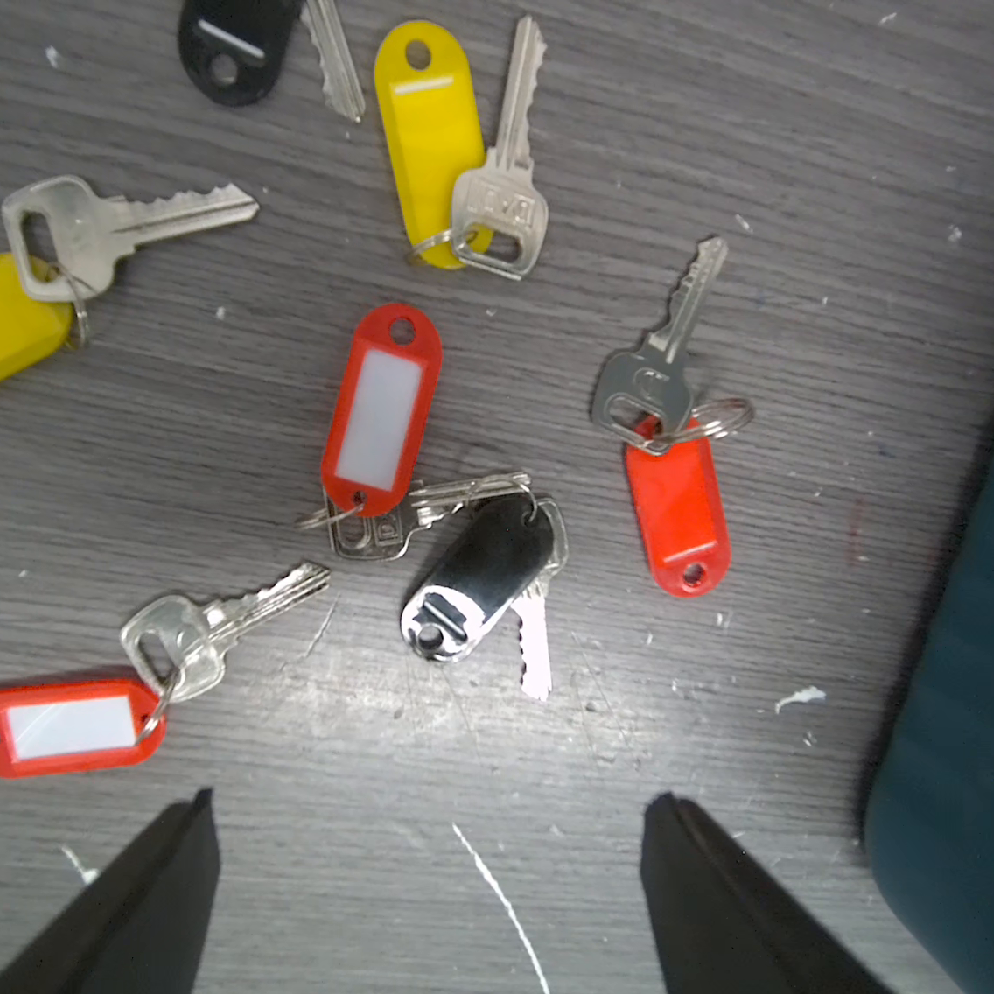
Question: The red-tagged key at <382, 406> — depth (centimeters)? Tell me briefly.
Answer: From where the picture was taken, the red-tagged key at <382, 406> is about 14 centimeters away.

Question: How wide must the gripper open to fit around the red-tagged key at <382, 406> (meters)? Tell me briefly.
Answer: Measured across, the red-tagged key at <382, 406> comes to 0.02 meters.

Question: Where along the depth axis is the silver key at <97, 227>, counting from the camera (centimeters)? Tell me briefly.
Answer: The range from the camera to the silver key at <97, 227> is 13 centimeters.

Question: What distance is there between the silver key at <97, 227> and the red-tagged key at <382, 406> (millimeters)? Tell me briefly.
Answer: Between the silver key at <97, 227> and the red-tagged key at <382, 406>, the distance is 72 millimeters.

